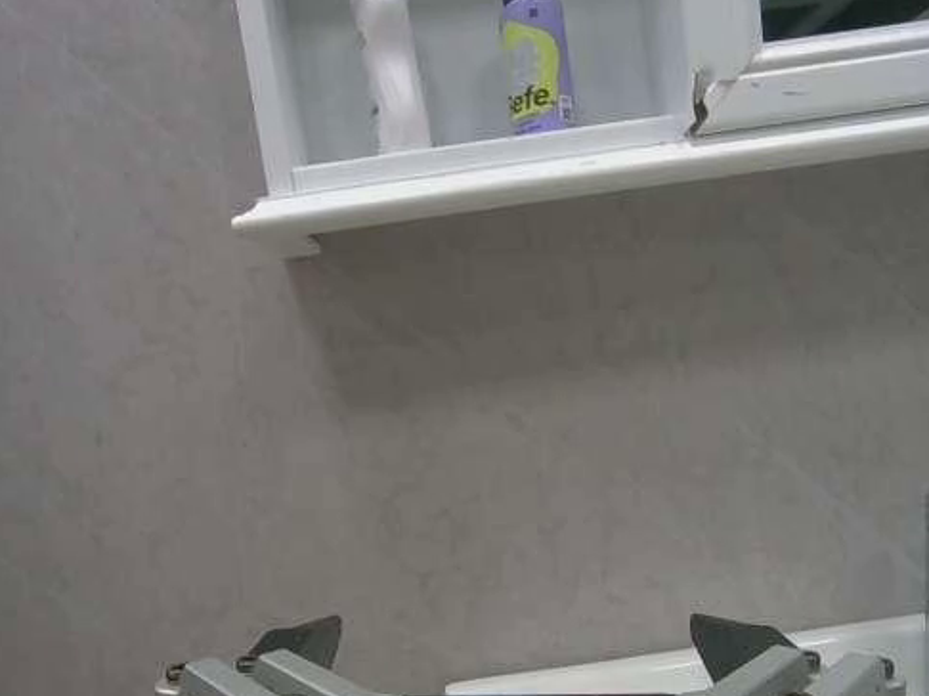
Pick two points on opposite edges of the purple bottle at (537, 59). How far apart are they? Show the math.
True size ≈ 3.9 cm
Edge pixels: (510, 62), (567, 56)
Apparent size = √((567 - 510)² + (62 - 56)²) = 57 px
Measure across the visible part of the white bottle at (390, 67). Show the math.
True size ≈ 3.2 cm
Edge pixels: (368, 71), (415, 63)
Apparent size = √((415 - 368)² + (71 - 63)²) = 48 px
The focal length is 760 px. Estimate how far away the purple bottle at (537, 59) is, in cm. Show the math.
Distance from the camera = focal length × true size / apparent size = 760 × 3.9 / 57 = 52.0 cm
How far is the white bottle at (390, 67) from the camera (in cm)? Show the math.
Distance from the camera = focal length × true size / apparent size = 760 × 3.2 / 48 = 50.7 cm
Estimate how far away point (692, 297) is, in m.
0.599
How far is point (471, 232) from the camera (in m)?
0.589
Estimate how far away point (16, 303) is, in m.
0.592
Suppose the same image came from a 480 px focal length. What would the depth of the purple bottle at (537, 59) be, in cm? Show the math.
Distance from the camera = focal length × true size / apparent size = 480 × 3.9 / 57 = 32.8 cm
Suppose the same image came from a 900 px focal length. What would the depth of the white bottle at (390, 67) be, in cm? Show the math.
Distance from the camera = focal length × true size / apparent size = 900 × 3.2 / 48 = 60.0 cm
